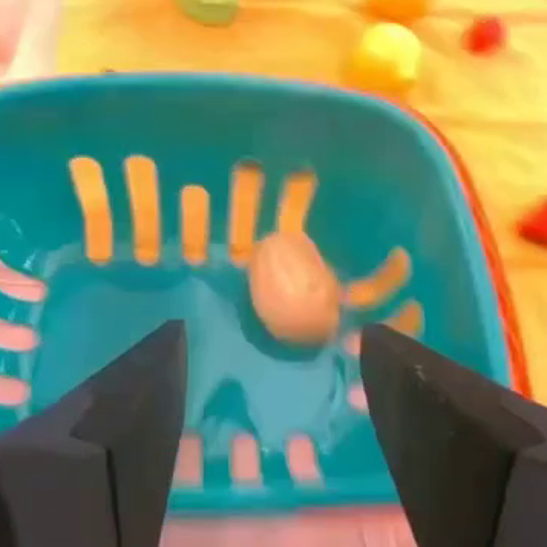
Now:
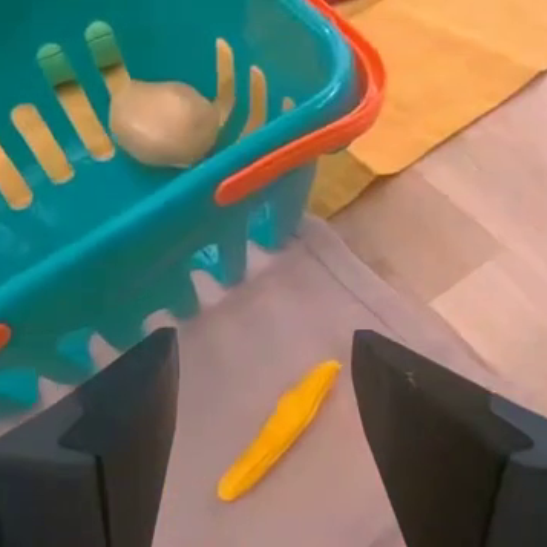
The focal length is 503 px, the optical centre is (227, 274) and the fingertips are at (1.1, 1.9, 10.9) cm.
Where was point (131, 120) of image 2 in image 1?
[280, 266]
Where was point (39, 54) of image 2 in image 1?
[239, 160]
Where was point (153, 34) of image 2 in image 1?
[347, 204]
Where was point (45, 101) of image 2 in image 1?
[218, 194]
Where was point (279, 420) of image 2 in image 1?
out of view
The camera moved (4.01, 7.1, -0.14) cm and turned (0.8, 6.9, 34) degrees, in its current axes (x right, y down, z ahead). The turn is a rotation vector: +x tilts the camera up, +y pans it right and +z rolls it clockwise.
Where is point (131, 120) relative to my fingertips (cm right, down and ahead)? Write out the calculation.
Match in image 1: (280, 266)
Lens distortion: small
With the camera's turn undone = (280, 266) rotated by (-0.8, -6.9, -34) degrees = (211, 262)
Shift in y = 262 - 120 = 142 px
Pixels from centre = 262 - 274 = -12 px
Depth = (focal length · move down - pixels from centre · move ahead) / shift = (503 · 7.1 - (-12) · (-0.14)) / 142 = (3571.3 - 1.68) / 142 = 3569.62 / 142 = 25.1 cm
Right of the camera = (x - centre x) · depth / focal length = (131 - 227) · 25.1 / 503 = -4.8 cm
Down from the camera = (y - centre y) · depth / focal length = (120 - 274) · 25.1 / 503 = -7.7 cm
Offset = (right, down, depth) - fingertips = (-4.8, -7.7, 25.1) - (1.1, 1.9, 10.9) = (-5.9, -9.6, 14.2) cm
Between the fingers? no
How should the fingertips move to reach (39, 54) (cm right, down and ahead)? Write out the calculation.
Match in image 1: (239, 160)
Lens distortion: small
With the camera's turn undone = (239, 160) rotated by (-0.8, -6.9, -34) degrees = (117, 196)
Shift in y = 196 - 54 = 142 px
Pixels from centre = 196 - 274 = -78 px
Depth = (focal length · move down - pixels from centre · move ahead) / shift = (503 · 7.1 - (-78) · (-0.14)) / 142 = (3571.3 - 10.92) / 142 = 3560.38 / 142 = 25.1 cm
Right of the camera ≈ -9.5 cm
Down from the camera ≈ -11.1 cm
Offset = (right, down, depth) - fingertips = (-9.5, -11.1, 25.1) - (1.1, 1.9, 10.9) = (-10.6, -13.0, 14.2) cm
Between the fingers? no
